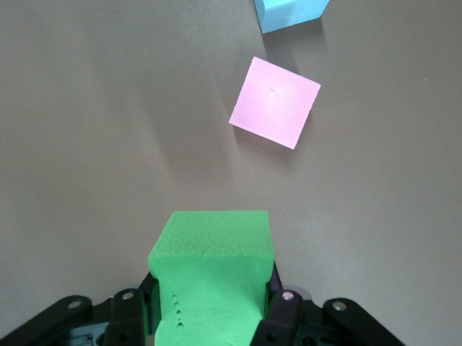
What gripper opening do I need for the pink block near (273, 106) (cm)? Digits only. 6.2
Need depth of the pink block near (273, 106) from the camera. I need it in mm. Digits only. 242
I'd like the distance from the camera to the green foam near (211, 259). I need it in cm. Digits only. 12.1
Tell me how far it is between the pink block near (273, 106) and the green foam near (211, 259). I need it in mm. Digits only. 161
